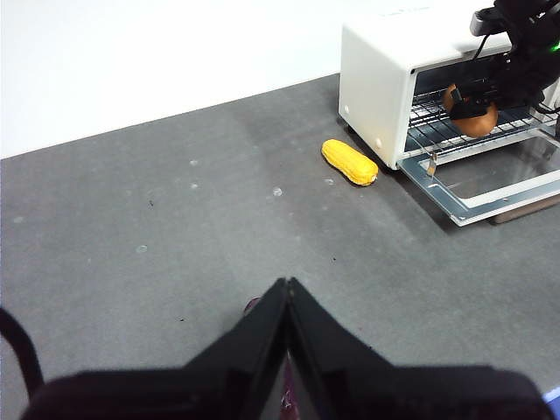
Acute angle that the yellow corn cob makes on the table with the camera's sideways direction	58°
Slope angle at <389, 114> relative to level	89°
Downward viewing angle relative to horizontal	43°
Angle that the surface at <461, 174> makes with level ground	1°
